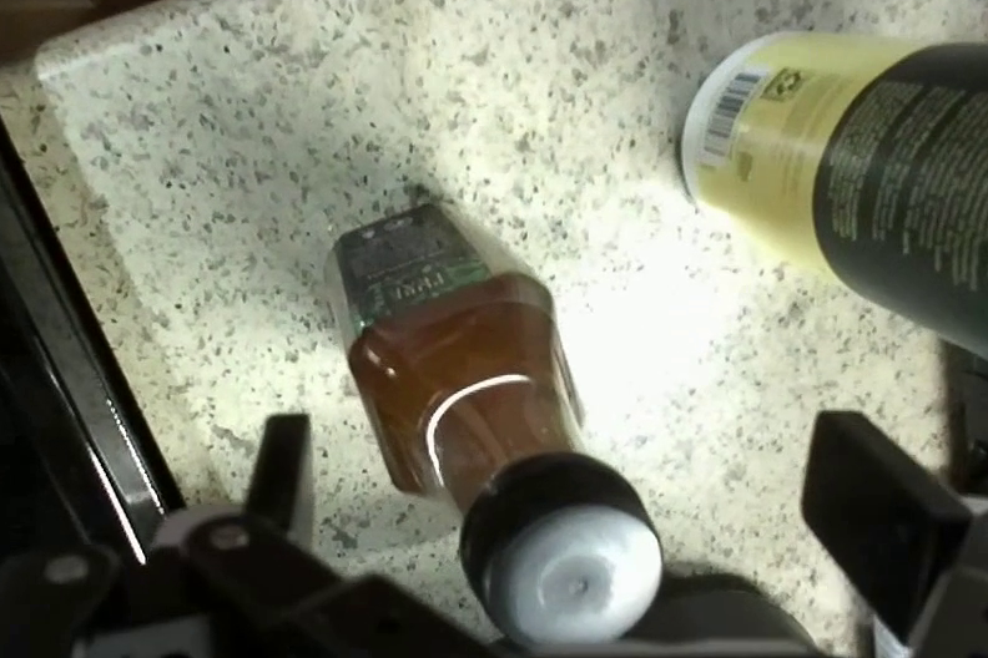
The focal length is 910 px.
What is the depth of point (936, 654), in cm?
8.7
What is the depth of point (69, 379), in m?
0.325
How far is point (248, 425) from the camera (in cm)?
39.7
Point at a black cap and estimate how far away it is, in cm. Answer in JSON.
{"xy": [558, 534], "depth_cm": 18.5}
